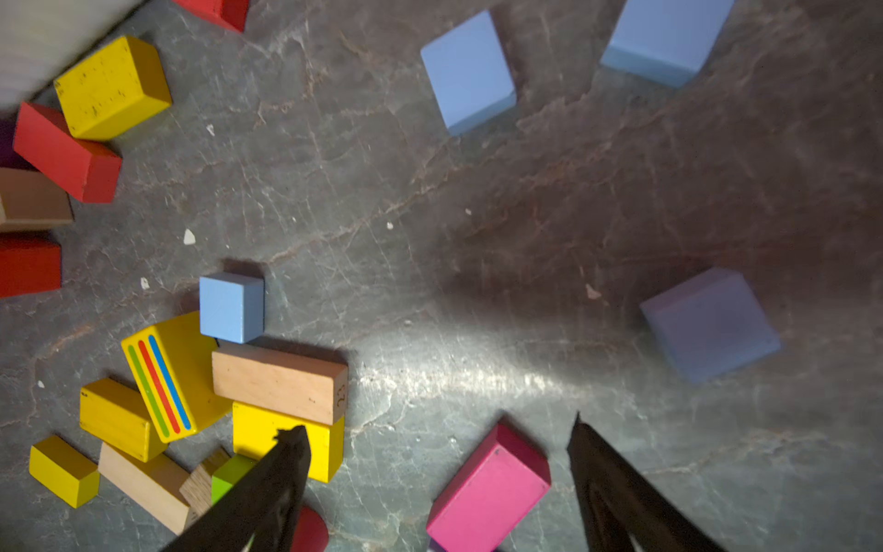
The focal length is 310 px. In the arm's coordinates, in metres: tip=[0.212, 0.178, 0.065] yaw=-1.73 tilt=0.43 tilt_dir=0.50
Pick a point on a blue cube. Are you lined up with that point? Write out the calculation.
Blue cube: pixel (468, 71)
Going straight down, the gripper lands at: (469, 369)
Error right in the picture ≈ -0.001 m
Error up in the picture ≈ 0.117 m
Picture right, in the arm's axes = (cos(yaw), sin(yaw)) = (cos(-1.73), sin(-1.73)) = (-0.159, -0.987)
Picture up, in the arm's axes = (-sin(yaw), cos(yaw)) = (0.987, -0.159)
Move = error right × picture right + error up × picture up = -0.001 × (-0.159, -0.987) + 0.117 × (0.987, -0.159) = (0.116, -0.018) m
New position = tip + move = (0.212, 0.178) + (0.116, -0.018) = (0.328, 0.160) m
Distance to move = √(0.116² + (-0.018)²) = 0.117 m
Lined up (within 0.02 m)? 0.117 ≥ 0.02, so no
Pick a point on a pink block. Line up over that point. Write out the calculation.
Pink block: pixel (487, 492)
Going straight down, the gripper lands at: (469, 369)
Error right in the picture ≈ 0.011 m
Error up in the picture ≈ -0.046 m
Picture right, in the arm's axes = (cos(yaw), sin(yaw)) = (cos(-1.73), sin(-1.73)) = (-0.159, -0.987)
Picture up, in the arm's axes = (-sin(yaw), cos(yaw)) = (0.987, -0.159)
Move = error right × picture right + error up × picture up = 0.011 × (-0.159, -0.987) + (-0.046) × (0.987, -0.159) = (-0.047, -0.004) m
New position = tip + move = (0.212, 0.178) + (-0.047, -0.004) = (0.165, 0.174) m
Distance to move = √((-0.047)² + (-0.004)²) = 0.047 m
Lined up before moving (within 0.02 m)? 0.047 ≥ 0.02, so no
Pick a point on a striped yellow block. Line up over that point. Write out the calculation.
Striped yellow block: pixel (166, 376)
Going straight down, the gripper lands at: (469, 369)
Error right in the picture ≈ -0.151 m
Error up in the picture ≈ -0.009 m
Picture right, in the arm's axes = (cos(yaw), sin(yaw)) = (cos(-1.73), sin(-1.73)) = (-0.159, -0.987)
Picture up, in the arm's axes = (-sin(yaw), cos(yaw)) = (0.987, -0.159)
Move = error right × picture right + error up × picture up = -0.151 × (-0.159, -0.987) + (-0.009) × (0.987, -0.159) = (0.015, 0.150) m
New position = tip + move = (0.212, 0.178) + (0.015, 0.150) = (0.227, 0.328) m
Distance to move = √(0.015² + 0.150²) = 0.151 m
Lined up before moving (within 0.02 m)? 0.151 ≥ 0.02, so no
